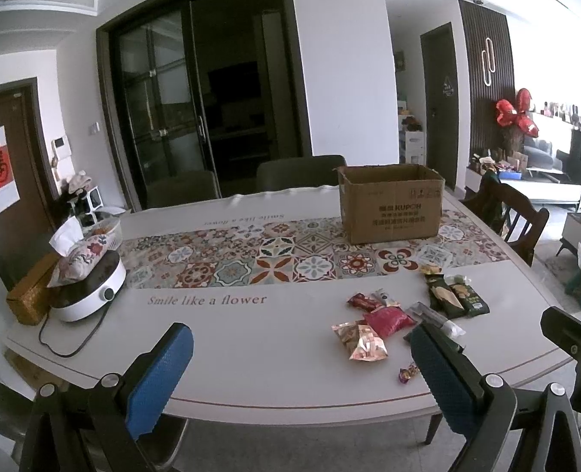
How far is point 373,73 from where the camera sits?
1392 mm

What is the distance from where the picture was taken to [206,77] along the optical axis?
5.200ft

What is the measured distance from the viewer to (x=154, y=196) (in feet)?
3.623

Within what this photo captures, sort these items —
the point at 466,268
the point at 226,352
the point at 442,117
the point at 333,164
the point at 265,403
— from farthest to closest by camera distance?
the point at 442,117 → the point at 333,164 → the point at 466,268 → the point at 226,352 → the point at 265,403

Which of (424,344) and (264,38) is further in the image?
(264,38)

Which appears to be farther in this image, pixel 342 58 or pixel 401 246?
pixel 342 58

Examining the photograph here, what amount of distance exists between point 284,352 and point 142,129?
81.59 inches

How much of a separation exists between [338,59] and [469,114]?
168.8 cm

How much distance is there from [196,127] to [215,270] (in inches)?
59.45

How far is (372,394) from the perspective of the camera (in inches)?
11.02

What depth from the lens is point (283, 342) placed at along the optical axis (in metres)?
0.385

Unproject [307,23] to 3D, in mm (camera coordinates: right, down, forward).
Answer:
(85, -1332, 1251)

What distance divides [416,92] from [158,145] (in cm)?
356.1

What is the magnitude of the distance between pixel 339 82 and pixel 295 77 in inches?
10.78

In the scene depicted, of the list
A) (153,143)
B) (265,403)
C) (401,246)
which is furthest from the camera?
(153,143)

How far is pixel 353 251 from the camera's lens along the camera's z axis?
58.1 centimetres

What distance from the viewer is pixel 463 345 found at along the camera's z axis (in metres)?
0.308

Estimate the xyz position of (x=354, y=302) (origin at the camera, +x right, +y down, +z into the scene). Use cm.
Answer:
(10.6, 11.1, 42.2)

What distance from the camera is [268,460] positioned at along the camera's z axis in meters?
0.709

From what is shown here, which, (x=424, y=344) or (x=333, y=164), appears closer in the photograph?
(x=424, y=344)

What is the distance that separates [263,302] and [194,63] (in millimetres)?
1795

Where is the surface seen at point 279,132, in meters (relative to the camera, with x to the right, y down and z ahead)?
(-0.084, -0.742, 1.783)

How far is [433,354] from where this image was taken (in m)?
0.080
